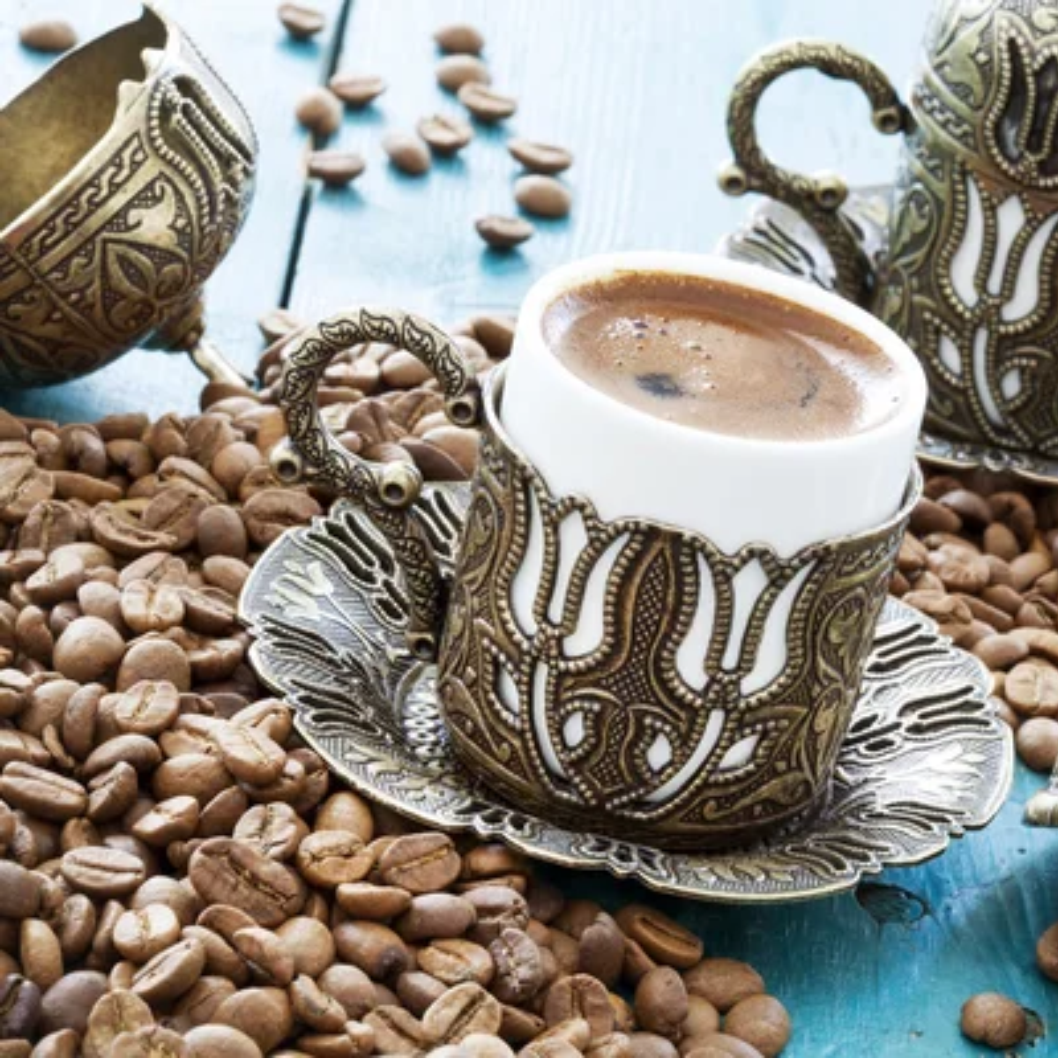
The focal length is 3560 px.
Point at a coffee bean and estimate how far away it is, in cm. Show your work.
Pixel: (247, 882)
Opposite edges: (194, 855), (300, 905)
Apparent span = √((300 - 194)² + (905 - 855)²) = 117 px
Physical span ≈ 1.5 cm
Depth = focal length · physical span / apparent span = 3560 · 1.5 / 117 = 45.6 cm
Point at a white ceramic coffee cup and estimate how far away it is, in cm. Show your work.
Pixel: (704, 458)
Opposite edges: (503, 384), (905, 480)
Apparent span = √((905 - 503)² + (480 - 384)²) = 413 px
Physical span ≈ 5.2 cm
Depth = focal length · physical span / apparent span = 3560 · 5.2 / 413 = 44.8 cm
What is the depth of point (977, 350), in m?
0.573
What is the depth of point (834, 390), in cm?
46.6
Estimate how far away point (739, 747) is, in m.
0.464
